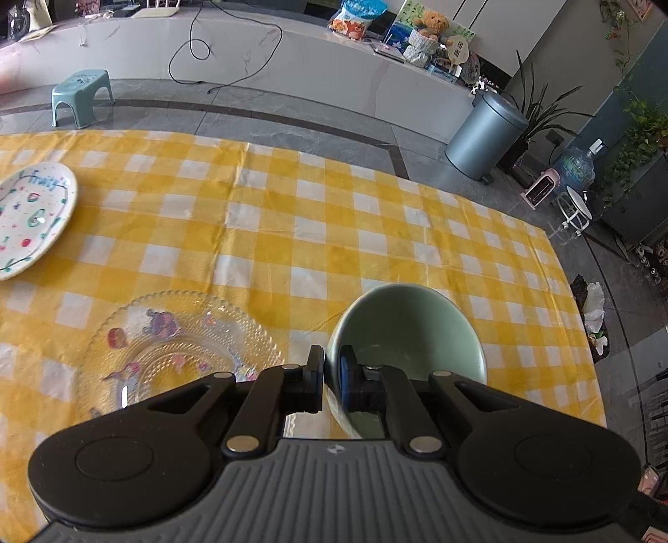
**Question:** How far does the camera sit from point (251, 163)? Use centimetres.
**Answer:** 30.8 cm

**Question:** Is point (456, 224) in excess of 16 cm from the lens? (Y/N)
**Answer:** Y

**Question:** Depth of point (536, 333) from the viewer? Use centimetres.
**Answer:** 32.9 cm

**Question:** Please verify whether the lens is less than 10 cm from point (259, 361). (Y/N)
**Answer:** N

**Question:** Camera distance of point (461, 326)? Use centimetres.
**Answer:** 17.6 cm

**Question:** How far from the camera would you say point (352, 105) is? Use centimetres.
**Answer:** 123.1 cm

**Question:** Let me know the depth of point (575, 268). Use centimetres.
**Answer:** 136.6 cm

